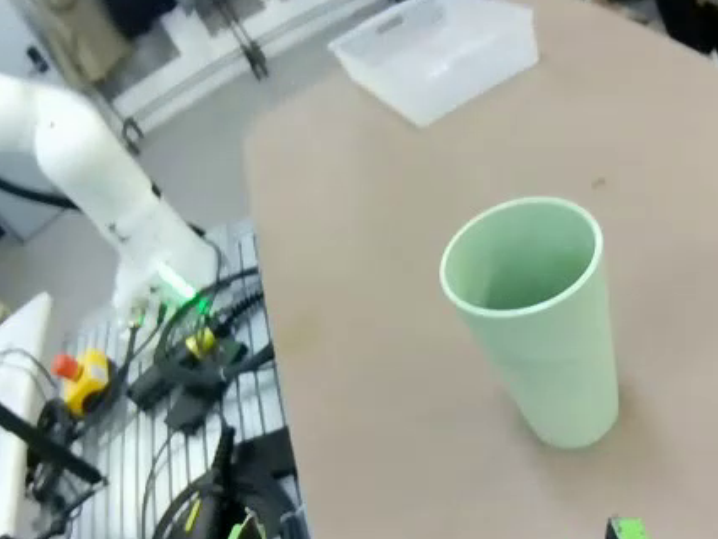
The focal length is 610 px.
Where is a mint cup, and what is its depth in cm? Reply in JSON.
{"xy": [521, 269], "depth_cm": 36.5}
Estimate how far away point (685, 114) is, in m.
0.577
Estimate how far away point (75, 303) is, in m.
2.579
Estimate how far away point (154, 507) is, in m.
0.711
